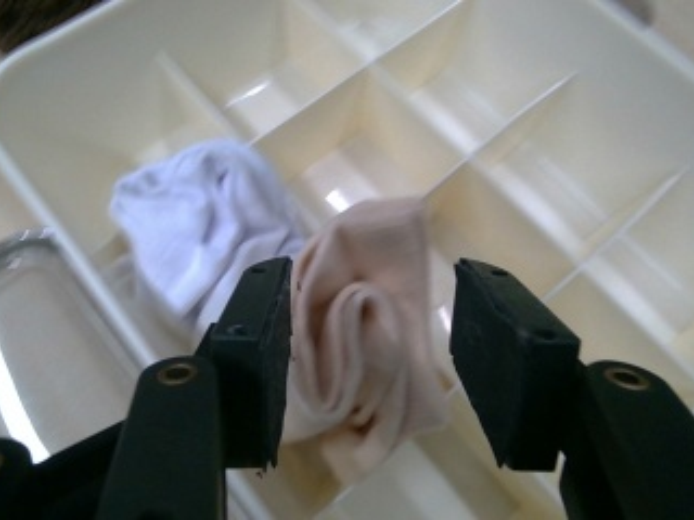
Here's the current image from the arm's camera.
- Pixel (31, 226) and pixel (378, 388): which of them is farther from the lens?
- Pixel (31, 226)
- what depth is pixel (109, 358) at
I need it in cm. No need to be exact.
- About 20 cm
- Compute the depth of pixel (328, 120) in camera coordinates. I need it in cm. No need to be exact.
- About 21 cm
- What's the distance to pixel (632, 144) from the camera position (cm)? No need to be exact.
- About 20 cm
